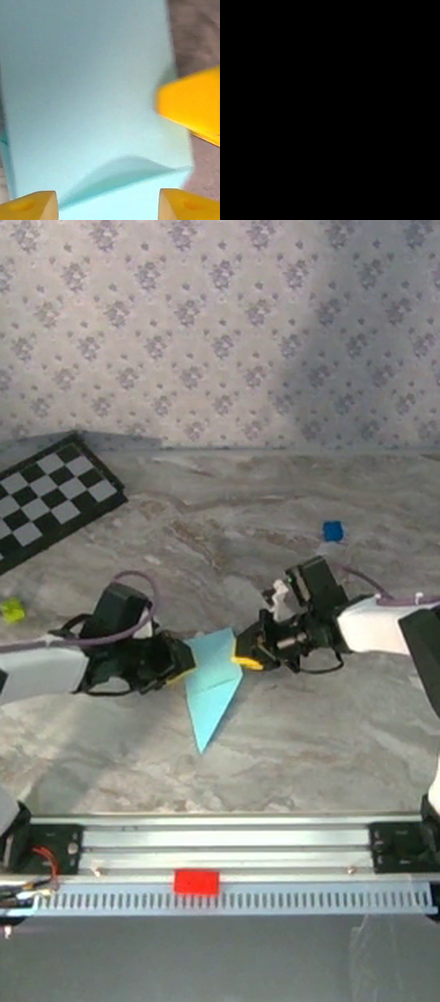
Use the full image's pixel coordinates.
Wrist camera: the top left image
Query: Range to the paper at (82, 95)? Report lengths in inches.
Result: 5.9 inches
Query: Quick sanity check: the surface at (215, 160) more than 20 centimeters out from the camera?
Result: yes
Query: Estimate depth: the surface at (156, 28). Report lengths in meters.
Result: 0.171 meters
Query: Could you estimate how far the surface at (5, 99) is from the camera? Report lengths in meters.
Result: 0.132 meters
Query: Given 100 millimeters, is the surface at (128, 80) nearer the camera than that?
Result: no
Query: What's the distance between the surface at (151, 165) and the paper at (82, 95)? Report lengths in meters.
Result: 0.053 meters
